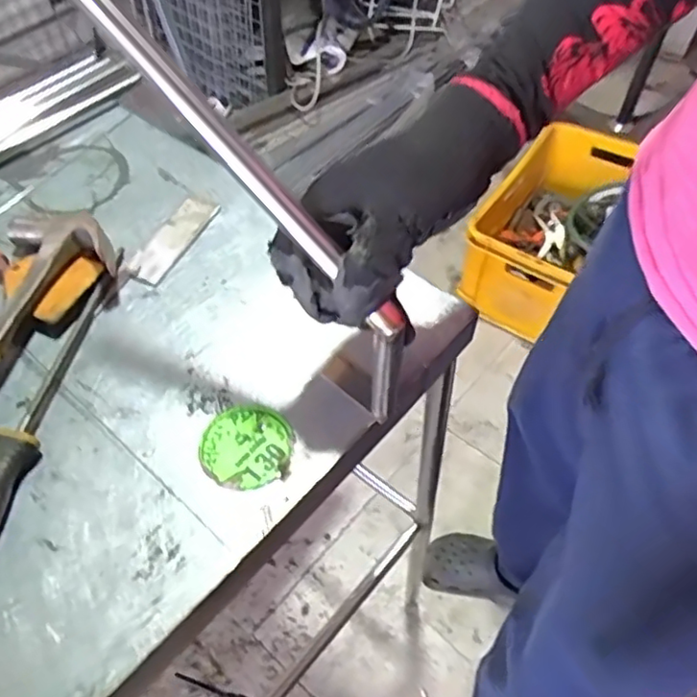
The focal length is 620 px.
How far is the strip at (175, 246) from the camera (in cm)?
56.3
